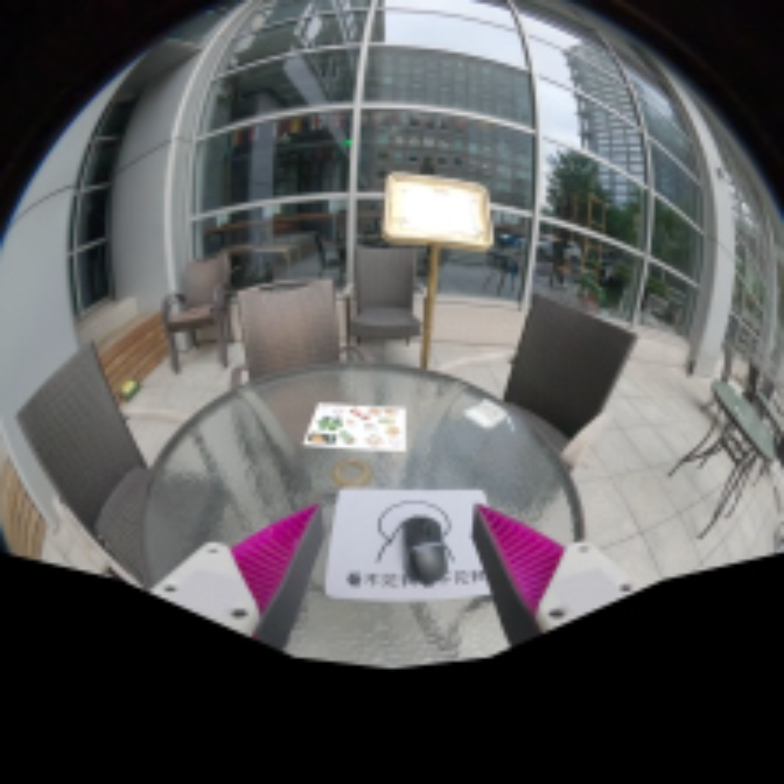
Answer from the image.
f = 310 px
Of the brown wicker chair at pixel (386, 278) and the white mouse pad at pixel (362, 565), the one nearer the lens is the white mouse pad.
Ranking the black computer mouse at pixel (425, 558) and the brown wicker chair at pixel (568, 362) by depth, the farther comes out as the brown wicker chair.
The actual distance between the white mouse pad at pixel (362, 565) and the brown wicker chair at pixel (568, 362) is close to 1133 mm.
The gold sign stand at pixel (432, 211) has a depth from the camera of 1046 mm.
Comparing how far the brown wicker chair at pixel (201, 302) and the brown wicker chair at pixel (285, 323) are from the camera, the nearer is the brown wicker chair at pixel (285, 323).
